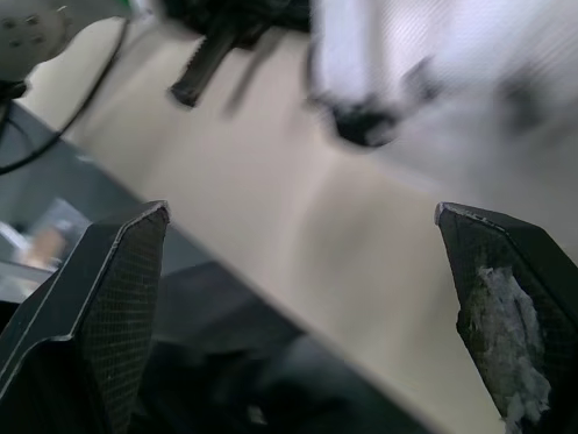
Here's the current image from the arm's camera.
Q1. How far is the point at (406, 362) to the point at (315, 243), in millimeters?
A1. approx. 62mm

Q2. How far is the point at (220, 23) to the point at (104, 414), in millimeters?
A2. approx. 200mm

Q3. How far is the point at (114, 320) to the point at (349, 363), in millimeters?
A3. approx. 124mm

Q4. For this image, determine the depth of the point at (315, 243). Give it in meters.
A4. approx. 0.201m

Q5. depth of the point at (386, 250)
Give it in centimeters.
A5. approx. 18.0cm

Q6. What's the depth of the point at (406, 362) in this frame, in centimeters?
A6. approx. 16.3cm

